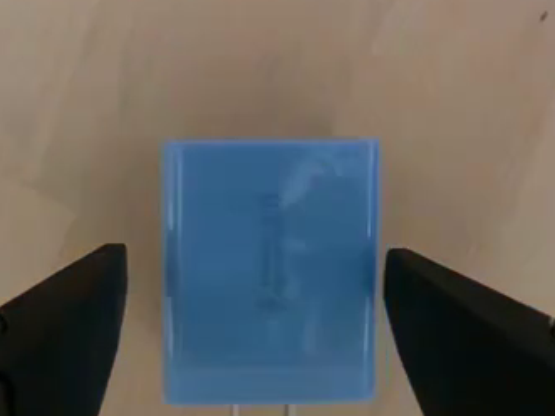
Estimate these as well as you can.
**Question:** How far does the blue block lie from the point of view of this shot?
Options: 4 cm | 6 cm | 11 cm | 18 cm
**Answer:** 11 cm

